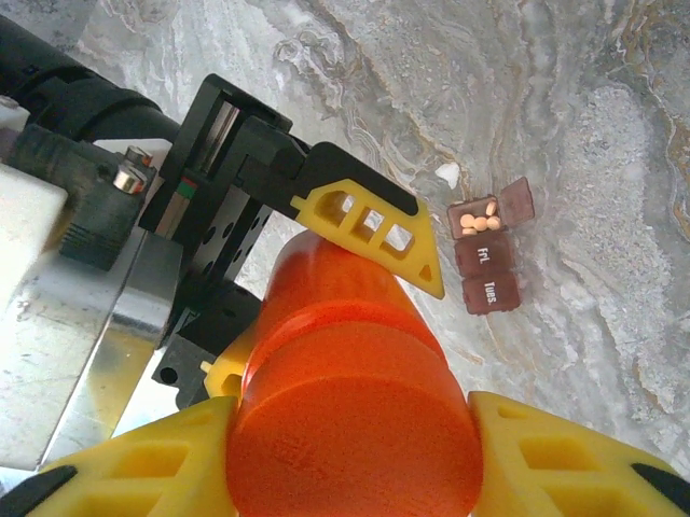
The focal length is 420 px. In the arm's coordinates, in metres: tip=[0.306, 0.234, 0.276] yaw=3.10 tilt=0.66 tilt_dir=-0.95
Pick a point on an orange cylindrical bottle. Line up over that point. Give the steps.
Orange cylindrical bottle: pixel (353, 425)
Where the gripper would land: (351, 418)
Gap right in the picture: about 0.011 m
Gap up in the picture: about 0.005 m
Picture right, in the arm's axes = (cos(yaw), sin(yaw)) = (cos(3.10), sin(3.10)) = (-0.999, 0.042)
Picture up, in the arm's axes = (-sin(yaw), cos(yaw)) = (-0.042, -0.999)
Move = gap right * picture right + gap up * picture up = 0.011 * (-0.999, 0.042) + 0.005 * (-0.042, -0.999) = (-0.011, -0.005) m
New position = tip + move = (0.306, 0.234) + (-0.011, -0.005) = (0.295, 0.229) m
Distance to move = sqrt((-0.011)^2 + (-0.005)^2) = 0.012 m
Already lined up (within 0.02 m)? 0.012 < 0.02, so yes
